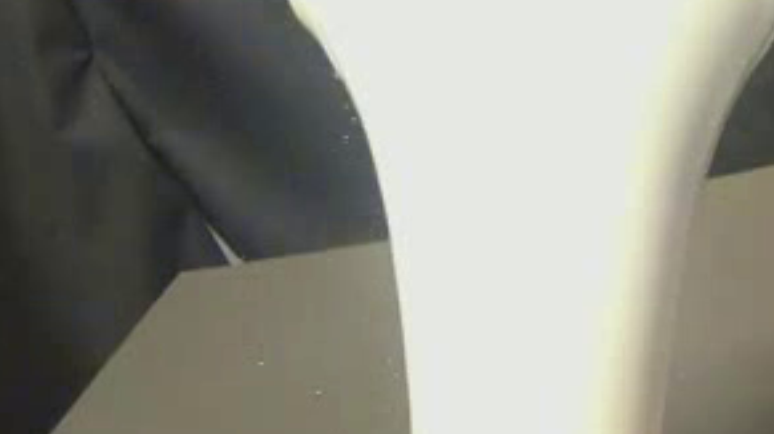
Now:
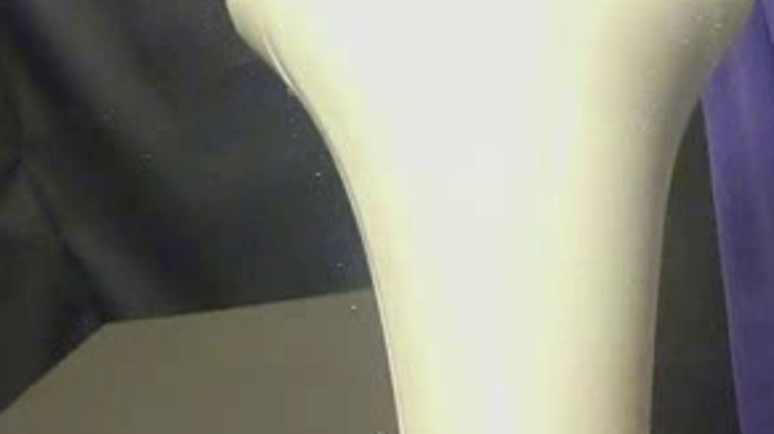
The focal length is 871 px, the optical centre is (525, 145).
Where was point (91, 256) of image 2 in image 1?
[186, 156]
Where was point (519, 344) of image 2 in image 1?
moved
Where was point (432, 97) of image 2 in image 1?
moved
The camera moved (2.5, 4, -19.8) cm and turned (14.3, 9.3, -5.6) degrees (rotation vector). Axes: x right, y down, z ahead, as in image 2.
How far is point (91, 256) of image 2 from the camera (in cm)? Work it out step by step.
Match in image 1: (186, 156)
Lens distortion: too large to triangulate
Estimated depth ≈ 118.1 cm
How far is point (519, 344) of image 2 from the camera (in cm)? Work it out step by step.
Match in image 1: it moved, so can't triangulate
Estimated depth ≈ 11.5 cm
